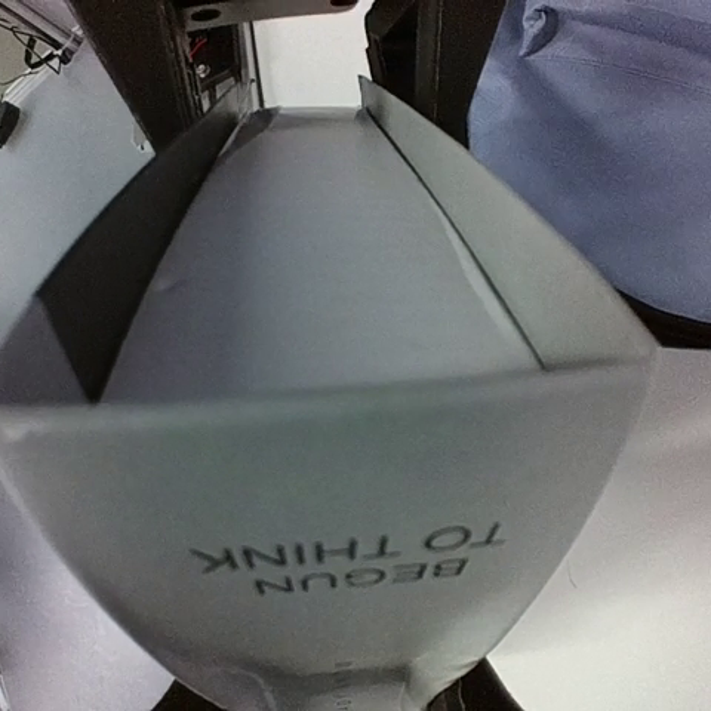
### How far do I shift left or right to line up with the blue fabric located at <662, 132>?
right: 194 mm

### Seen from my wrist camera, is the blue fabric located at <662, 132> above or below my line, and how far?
up: 99 mm

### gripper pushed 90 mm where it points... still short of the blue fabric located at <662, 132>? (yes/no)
yes

